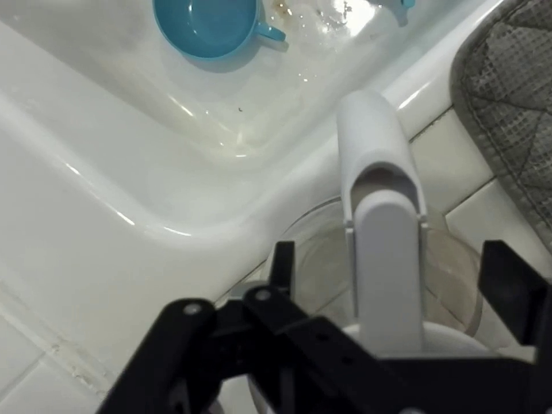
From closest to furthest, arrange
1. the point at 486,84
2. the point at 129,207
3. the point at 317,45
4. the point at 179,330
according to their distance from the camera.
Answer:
the point at 179,330 → the point at 486,84 → the point at 129,207 → the point at 317,45

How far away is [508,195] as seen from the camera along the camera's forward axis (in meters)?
0.27

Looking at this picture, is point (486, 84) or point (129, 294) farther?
point (129, 294)

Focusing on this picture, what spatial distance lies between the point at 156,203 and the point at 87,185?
48 millimetres

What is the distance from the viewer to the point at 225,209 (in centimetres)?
32.8

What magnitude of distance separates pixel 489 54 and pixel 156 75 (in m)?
0.34

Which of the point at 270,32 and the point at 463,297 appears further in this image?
the point at 270,32

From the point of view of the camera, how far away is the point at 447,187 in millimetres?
276

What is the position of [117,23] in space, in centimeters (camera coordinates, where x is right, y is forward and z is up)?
(-16.1, 45.0, 18.8)

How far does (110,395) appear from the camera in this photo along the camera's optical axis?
0.284ft

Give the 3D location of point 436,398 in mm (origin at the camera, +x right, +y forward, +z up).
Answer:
(31, 80, -38)

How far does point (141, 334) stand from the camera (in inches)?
13.29

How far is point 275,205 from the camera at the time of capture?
0.30m

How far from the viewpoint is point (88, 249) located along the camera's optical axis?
32.3cm

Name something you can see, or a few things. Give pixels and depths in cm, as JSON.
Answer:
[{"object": "blue cup", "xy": [207, 26], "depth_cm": 43.2}, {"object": "white handle", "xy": [390, 270], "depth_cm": 13.2}]

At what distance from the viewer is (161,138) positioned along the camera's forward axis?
42.9 centimetres

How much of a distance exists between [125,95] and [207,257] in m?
0.22

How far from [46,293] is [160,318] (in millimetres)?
270
